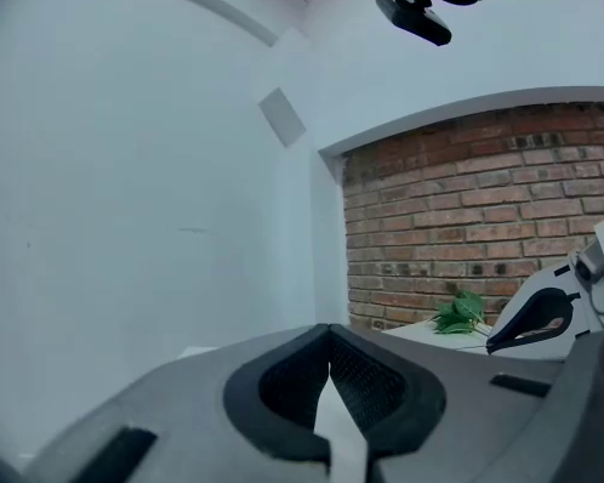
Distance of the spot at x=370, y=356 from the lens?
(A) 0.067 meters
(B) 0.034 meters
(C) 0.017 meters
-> (A)
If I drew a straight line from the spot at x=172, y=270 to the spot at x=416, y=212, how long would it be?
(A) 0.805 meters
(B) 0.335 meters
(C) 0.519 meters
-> (A)
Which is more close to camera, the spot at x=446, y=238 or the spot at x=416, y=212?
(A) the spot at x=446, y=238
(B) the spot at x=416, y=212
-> (A)
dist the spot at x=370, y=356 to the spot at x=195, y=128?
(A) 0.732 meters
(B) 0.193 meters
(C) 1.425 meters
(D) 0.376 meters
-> (A)
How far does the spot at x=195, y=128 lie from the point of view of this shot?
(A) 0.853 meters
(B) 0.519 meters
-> (B)
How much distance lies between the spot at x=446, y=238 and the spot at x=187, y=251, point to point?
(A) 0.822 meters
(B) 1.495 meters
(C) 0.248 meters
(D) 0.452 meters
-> (A)
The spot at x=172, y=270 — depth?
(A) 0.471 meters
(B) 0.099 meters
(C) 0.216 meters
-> (A)
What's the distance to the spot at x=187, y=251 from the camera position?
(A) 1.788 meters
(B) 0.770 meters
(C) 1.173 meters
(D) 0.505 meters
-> (D)
